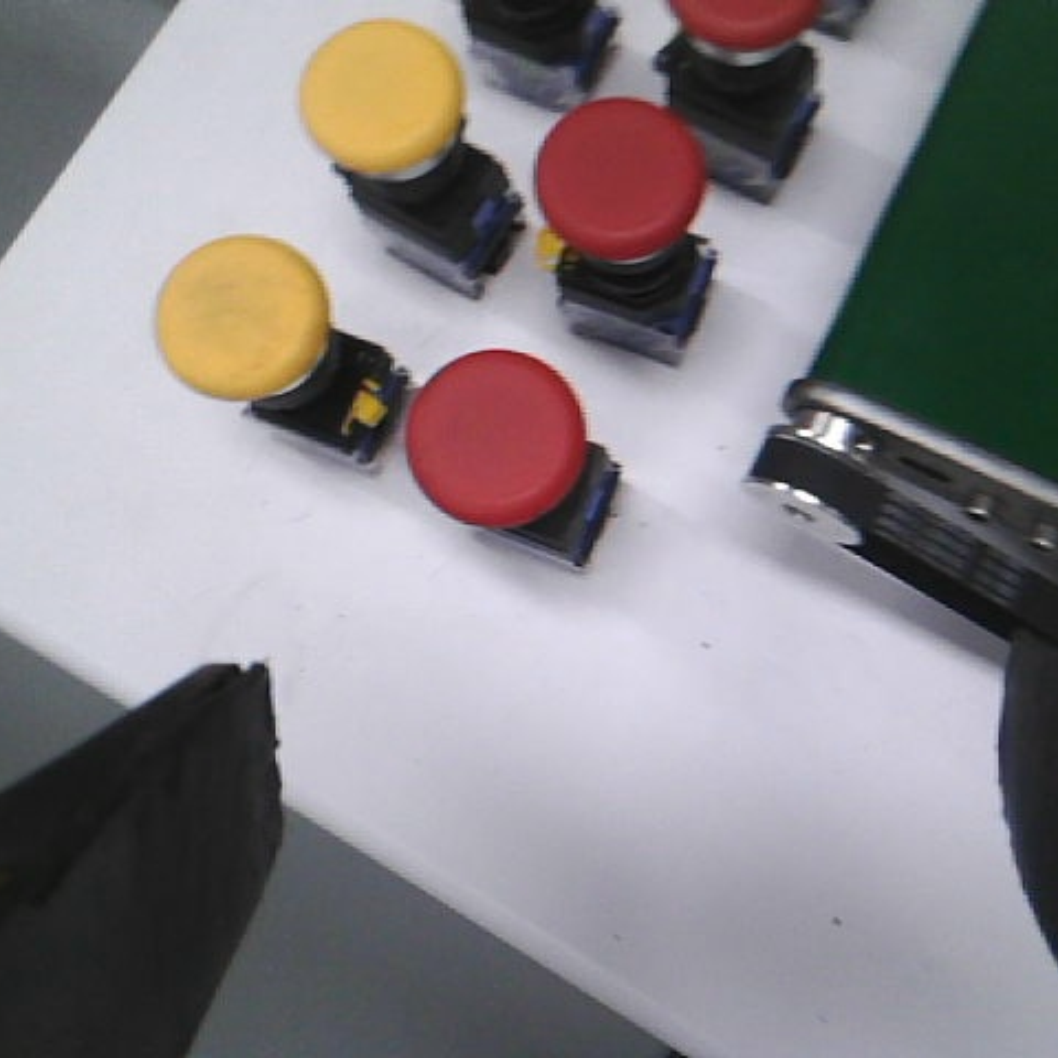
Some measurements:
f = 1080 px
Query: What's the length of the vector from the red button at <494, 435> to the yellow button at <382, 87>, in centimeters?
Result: 8.6 centimeters
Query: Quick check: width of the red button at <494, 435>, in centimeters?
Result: Best guess: 3.7 centimeters.
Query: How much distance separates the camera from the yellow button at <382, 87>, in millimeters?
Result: Maybe 244 millimeters.
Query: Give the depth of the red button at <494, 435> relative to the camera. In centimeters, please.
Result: 22.4 centimeters, roughly.
